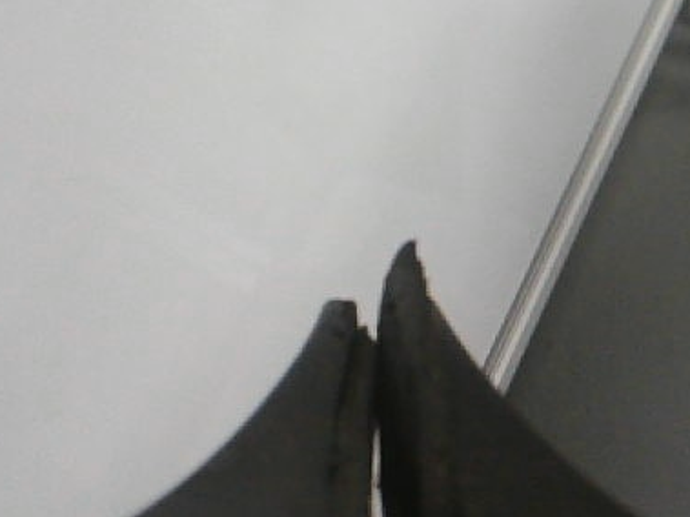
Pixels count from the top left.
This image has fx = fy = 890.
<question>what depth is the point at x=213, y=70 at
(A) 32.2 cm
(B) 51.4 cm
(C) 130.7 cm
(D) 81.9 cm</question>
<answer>A</answer>
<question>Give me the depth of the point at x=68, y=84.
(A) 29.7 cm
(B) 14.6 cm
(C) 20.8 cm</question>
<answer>A</answer>
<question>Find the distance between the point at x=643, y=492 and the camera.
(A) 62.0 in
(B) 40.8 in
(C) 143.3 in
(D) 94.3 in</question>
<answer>B</answer>
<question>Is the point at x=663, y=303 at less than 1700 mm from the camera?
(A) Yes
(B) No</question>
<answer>A</answer>
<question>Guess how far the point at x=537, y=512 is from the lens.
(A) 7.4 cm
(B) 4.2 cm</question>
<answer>A</answer>
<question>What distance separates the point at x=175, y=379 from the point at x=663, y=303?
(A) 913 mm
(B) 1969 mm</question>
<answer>A</answer>
